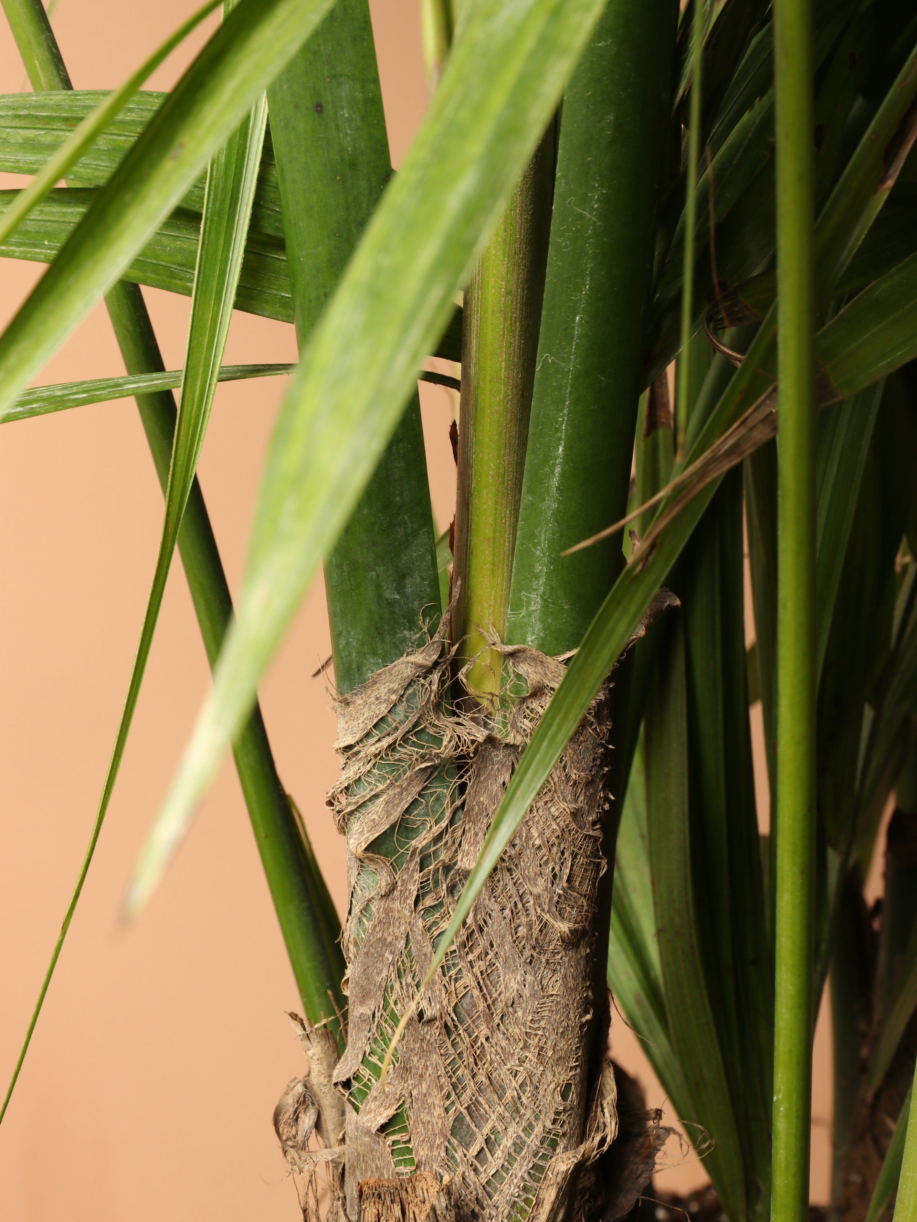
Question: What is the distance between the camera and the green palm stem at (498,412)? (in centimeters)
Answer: approximately 34.2 cm

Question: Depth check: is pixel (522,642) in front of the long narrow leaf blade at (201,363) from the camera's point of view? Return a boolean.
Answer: false

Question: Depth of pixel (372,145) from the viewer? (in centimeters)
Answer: approximately 32.4 cm

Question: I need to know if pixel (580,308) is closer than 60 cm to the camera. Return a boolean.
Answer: true

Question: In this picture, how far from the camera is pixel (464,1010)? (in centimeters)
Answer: approximately 34.5 cm

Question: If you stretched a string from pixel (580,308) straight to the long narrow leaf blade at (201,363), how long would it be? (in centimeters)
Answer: approximately 8.8 cm

